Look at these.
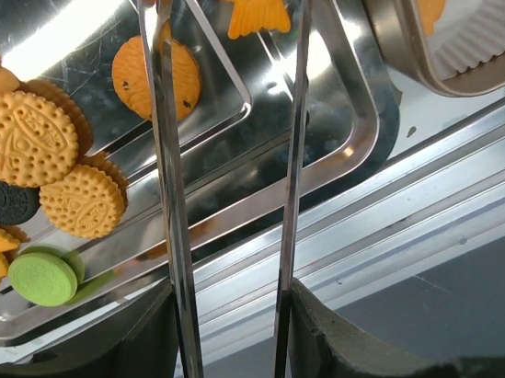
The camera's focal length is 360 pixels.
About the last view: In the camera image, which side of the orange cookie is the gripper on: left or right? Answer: Right.
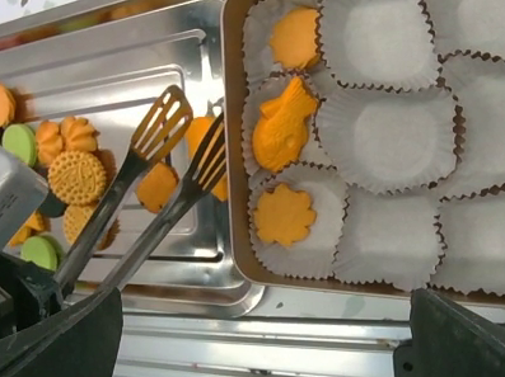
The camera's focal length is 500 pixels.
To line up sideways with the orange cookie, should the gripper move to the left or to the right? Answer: Left.
